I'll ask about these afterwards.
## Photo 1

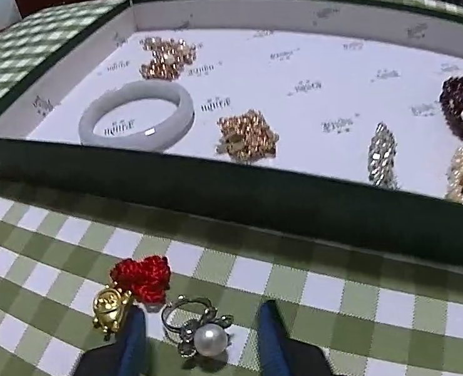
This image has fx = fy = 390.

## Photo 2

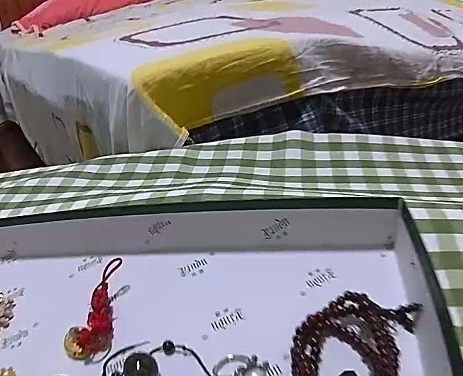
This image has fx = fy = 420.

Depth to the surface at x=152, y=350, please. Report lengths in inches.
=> 7.8 in.
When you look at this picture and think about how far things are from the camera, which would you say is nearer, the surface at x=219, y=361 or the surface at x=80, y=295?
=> The surface at x=219, y=361.
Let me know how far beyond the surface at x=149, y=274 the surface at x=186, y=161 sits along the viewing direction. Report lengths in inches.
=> 6.4 in.
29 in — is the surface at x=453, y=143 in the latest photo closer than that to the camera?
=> Yes.
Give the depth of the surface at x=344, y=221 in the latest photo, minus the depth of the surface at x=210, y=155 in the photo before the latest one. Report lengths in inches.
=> 1.9 in.
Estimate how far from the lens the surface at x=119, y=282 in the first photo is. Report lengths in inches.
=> 5.6 in.
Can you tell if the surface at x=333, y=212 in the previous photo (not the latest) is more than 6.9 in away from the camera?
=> No.
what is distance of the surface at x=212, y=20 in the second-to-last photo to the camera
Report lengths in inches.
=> 12.4 in.
